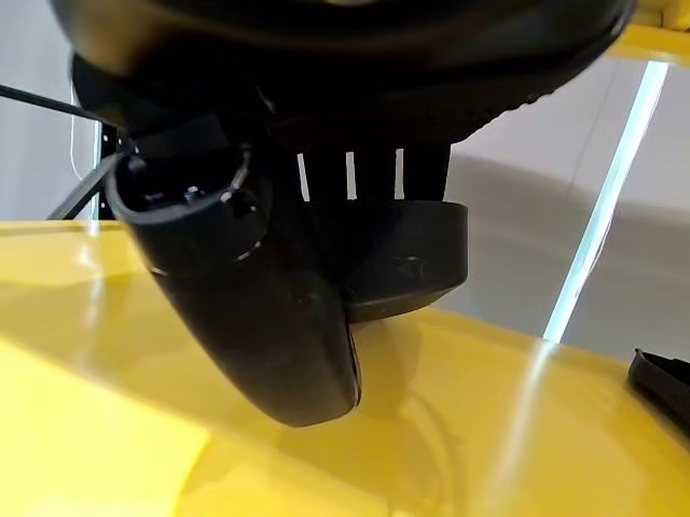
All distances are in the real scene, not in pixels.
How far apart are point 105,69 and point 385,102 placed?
0.148 feet

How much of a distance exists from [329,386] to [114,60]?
7.4 cm

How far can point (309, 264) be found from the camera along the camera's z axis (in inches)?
2.66

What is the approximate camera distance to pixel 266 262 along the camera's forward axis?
0.060 metres

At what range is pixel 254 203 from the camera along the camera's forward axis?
2.23 inches

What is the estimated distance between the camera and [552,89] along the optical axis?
0.055 metres

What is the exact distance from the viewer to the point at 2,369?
0.167 meters

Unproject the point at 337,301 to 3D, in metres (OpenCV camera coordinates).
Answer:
(-0.001, 0.008, 0.077)

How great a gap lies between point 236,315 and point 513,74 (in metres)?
0.062

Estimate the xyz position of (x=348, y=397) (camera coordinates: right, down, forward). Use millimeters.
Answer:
(1, 34, 86)

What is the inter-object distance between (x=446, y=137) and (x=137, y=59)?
56 mm

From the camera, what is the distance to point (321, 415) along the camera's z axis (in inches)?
3.33

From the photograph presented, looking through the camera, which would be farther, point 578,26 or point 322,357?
point 322,357

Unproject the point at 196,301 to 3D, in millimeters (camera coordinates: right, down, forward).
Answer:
(-28, 6, 61)

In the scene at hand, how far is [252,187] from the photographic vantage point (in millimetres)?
56

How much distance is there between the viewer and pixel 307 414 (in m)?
0.083

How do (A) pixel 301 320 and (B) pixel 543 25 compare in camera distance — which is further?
(A) pixel 301 320

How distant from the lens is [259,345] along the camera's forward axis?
2.63 inches
